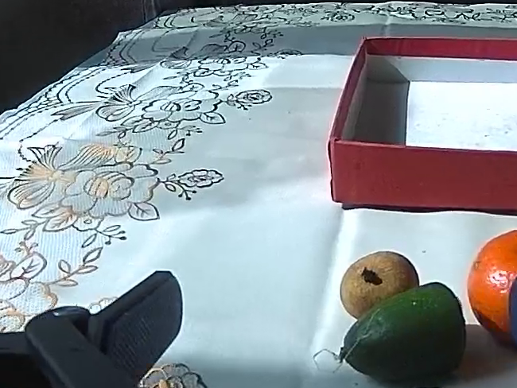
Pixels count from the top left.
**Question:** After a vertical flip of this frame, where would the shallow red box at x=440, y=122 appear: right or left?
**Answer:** right

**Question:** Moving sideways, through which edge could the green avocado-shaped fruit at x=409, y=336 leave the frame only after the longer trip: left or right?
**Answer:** left

